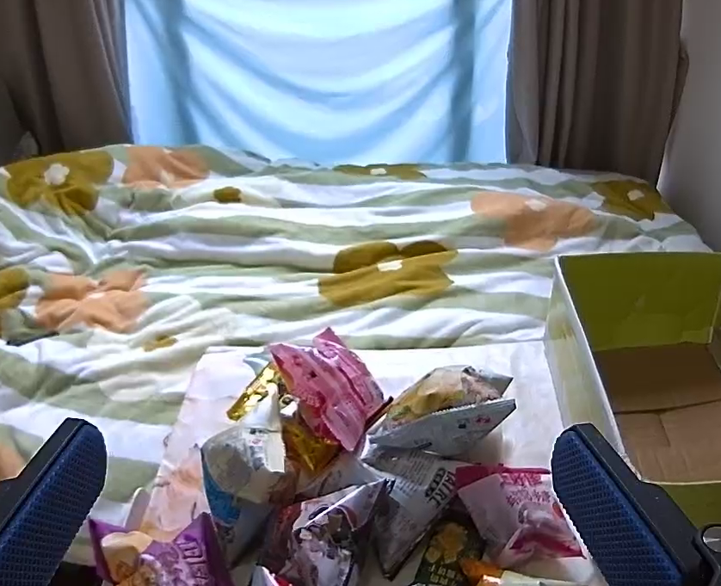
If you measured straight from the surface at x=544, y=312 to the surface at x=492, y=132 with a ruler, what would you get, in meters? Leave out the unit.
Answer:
0.88
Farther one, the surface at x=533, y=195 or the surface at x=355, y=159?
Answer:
surface at x=355, y=159
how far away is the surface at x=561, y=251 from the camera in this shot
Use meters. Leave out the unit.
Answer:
1.19
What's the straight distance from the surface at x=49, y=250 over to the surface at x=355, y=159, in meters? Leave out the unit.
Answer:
1.01
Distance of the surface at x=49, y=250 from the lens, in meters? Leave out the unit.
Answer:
1.12
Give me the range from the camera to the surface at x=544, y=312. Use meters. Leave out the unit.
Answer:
1.03
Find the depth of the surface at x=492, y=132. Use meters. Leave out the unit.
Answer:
1.69
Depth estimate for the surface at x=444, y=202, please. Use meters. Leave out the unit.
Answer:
1.33
